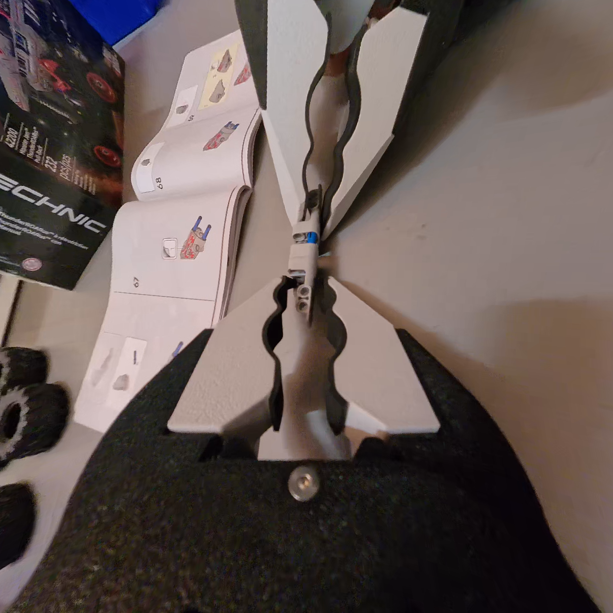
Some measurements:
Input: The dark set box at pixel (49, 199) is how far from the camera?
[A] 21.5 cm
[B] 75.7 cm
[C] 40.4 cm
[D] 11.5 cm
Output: A
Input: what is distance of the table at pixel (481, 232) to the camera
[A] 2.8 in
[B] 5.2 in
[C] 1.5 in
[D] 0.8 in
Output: B
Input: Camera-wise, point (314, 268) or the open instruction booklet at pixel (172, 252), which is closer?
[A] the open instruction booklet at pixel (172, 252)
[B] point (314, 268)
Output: B
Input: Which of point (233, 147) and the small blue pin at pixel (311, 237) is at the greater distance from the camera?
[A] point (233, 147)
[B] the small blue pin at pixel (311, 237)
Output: A
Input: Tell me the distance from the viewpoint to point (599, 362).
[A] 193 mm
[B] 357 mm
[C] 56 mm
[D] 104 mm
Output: D
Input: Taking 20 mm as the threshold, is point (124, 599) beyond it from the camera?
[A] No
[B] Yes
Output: B
